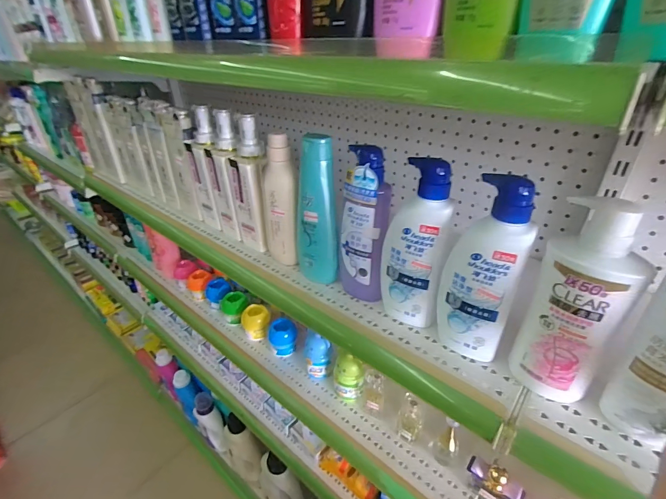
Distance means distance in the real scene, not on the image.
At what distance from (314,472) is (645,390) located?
0.789 metres

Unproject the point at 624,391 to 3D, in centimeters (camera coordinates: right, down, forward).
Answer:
(27.1, 13.3, 32.1)

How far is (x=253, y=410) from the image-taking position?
100.1 cm

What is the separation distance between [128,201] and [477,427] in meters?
0.921

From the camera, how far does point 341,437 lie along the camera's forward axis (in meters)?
0.643

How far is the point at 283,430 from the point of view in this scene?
36.37 inches

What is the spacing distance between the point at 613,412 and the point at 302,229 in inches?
16.45

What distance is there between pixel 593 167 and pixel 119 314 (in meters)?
2.257

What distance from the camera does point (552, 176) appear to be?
54.2 cm

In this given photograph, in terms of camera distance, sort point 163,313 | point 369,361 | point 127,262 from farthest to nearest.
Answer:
1. point 163,313
2. point 127,262
3. point 369,361

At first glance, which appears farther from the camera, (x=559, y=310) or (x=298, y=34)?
(x=298, y=34)

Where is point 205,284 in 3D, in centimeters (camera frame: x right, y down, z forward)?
(-35.6, 9.6, 96.1)

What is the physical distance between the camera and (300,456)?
0.903 m

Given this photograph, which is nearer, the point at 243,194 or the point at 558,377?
the point at 558,377

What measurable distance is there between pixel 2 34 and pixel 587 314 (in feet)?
6.171

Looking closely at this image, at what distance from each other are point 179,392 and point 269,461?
21.74 inches

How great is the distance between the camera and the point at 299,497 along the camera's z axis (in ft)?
3.282

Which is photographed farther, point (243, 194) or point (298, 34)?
point (243, 194)

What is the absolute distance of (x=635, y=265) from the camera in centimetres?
28.7

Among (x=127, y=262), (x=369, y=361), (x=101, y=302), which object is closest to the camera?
(x=369, y=361)

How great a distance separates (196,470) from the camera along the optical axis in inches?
63.63

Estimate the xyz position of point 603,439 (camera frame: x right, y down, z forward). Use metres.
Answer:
(0.263, 0.184, 0.335)

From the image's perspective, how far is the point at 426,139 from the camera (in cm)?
65.7
